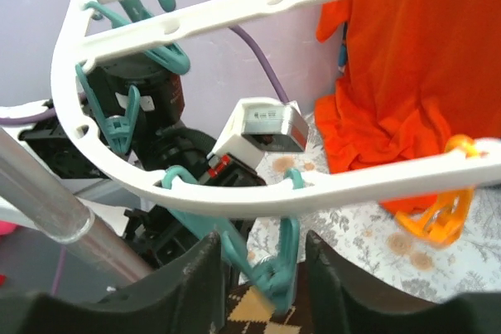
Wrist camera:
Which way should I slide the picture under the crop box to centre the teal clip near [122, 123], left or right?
Right.
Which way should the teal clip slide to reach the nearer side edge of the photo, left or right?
Left.
